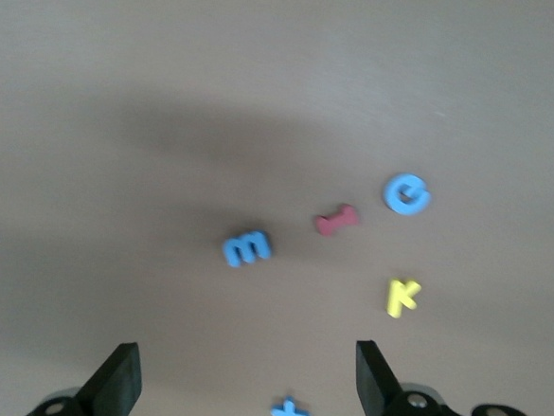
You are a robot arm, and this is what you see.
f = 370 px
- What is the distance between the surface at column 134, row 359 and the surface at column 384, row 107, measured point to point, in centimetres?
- 23.9 centimetres.
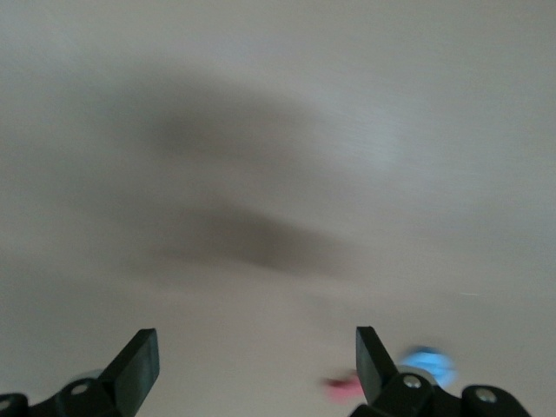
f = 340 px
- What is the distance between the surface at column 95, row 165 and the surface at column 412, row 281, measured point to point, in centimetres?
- 22.7 centimetres.
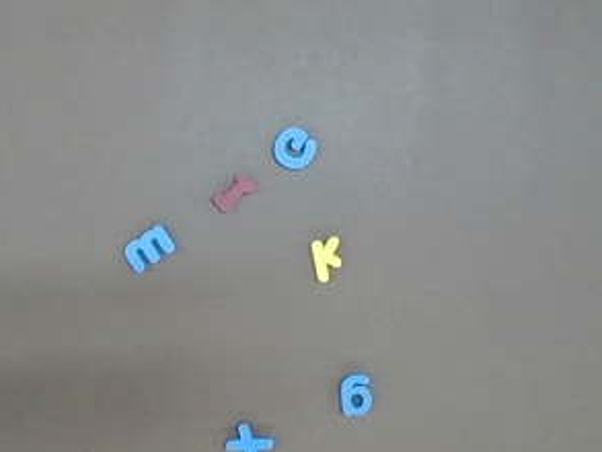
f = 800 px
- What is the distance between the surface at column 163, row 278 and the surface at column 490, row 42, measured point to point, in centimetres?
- 32.0 centimetres.
